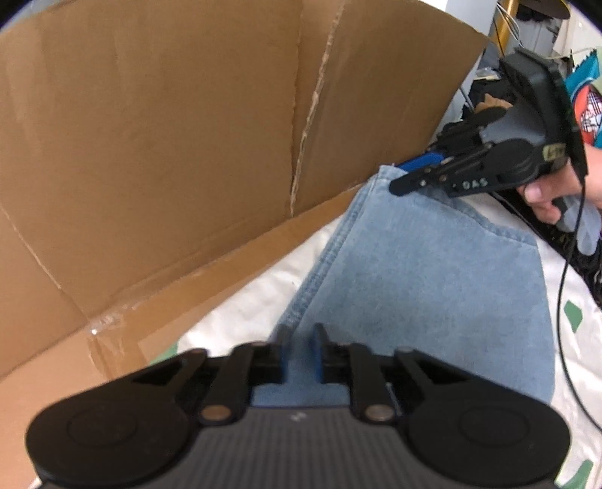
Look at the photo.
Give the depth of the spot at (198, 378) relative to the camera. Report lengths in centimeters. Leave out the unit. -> 7.6
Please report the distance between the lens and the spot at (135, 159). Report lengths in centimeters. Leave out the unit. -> 13.9
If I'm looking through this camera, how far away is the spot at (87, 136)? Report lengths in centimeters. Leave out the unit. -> 10.7
